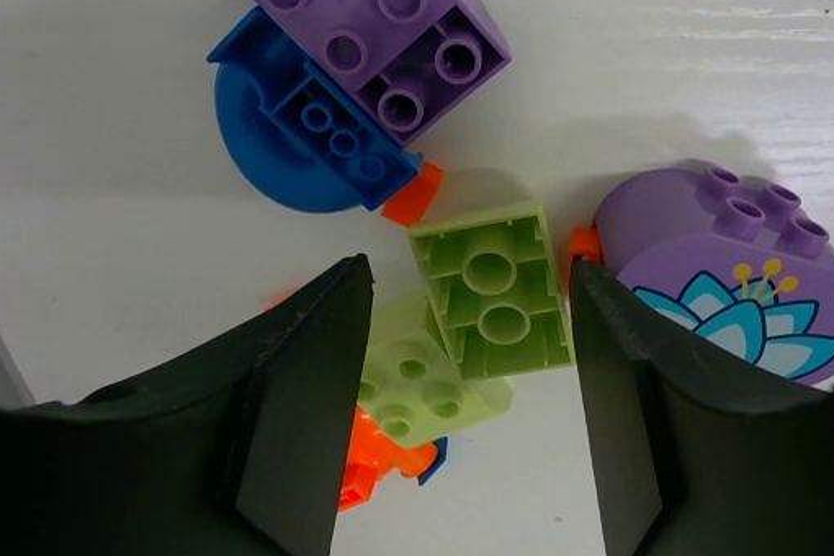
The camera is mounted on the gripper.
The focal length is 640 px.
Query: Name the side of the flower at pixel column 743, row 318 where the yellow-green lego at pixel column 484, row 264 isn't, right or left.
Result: right
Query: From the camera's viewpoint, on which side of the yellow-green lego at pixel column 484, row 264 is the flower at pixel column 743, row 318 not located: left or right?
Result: left
